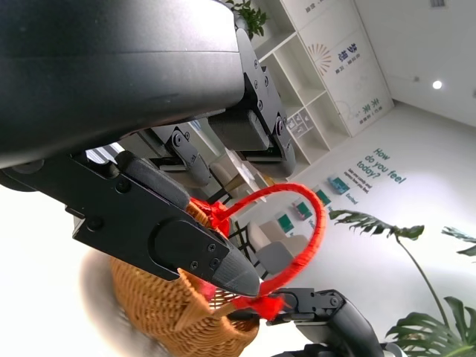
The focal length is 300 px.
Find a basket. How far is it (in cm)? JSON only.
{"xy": [167, 310], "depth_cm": 23.7}
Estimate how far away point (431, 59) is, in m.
2.824
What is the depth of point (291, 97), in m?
3.867
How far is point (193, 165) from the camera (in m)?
0.170
